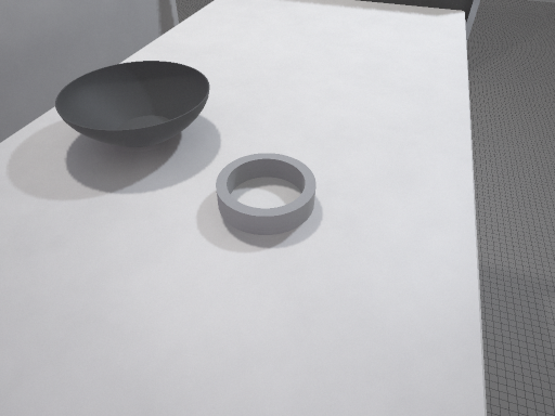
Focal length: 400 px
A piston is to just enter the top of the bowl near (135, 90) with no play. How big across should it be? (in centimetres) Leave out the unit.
17
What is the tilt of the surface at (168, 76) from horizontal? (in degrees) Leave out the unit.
57
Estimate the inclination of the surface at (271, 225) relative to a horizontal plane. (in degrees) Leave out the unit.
90
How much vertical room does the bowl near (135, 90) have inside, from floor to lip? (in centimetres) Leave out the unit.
5
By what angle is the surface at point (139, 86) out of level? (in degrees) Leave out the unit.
46
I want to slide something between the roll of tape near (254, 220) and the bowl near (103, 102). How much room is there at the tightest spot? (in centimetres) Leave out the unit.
7
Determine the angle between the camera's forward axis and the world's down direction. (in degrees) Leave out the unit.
47
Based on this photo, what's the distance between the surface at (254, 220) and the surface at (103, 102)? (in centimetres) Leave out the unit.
29
